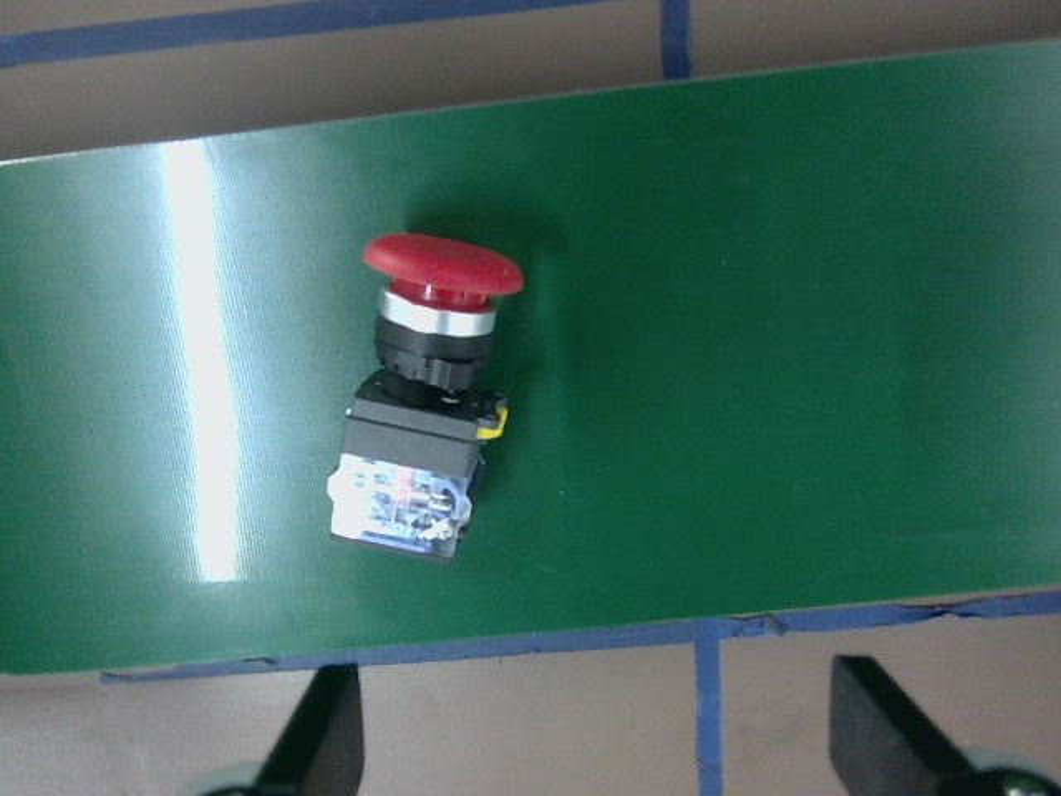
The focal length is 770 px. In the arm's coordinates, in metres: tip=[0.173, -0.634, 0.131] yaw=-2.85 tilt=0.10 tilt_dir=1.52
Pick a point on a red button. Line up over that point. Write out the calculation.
Red button: at (440, 272)
Spot straight below the gripper: (584, 562)
Gap right in the picture ≈ -0.033 m
Gap up in the picture ≈ 0.084 m
Picture right, in the arm's axes = (cos(yaw), sin(yaw)) = (cos(-2.85), sin(-2.85)) = (-0.958, -0.287)
Picture up, in the arm's axes = (-sin(yaw), cos(yaw)) = (0.287, -0.958)
Move = gap right · picture right + gap up · picture up = -0.033 · (-0.958, -0.287) + 0.084 · (0.287, -0.958) = (0.056, -0.071) m
New position = tip + move = (0.173, -0.634) + (0.056, -0.071) = (0.229, -0.705) m
Length of the move = √(0.056² + (-0.071)²) = 0.090 m
Lined up before the move (within 0.02 m)? 0.090 ≥ 0.02, so no
